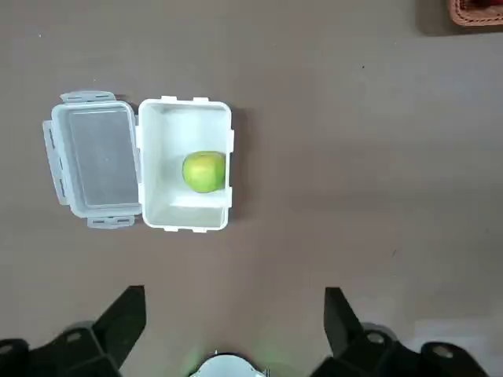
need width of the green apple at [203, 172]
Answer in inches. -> The real width of the green apple at [203, 172] is roughly 3 inches.
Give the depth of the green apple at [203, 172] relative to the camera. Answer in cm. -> The green apple at [203, 172] has a depth from the camera of 51 centimeters.
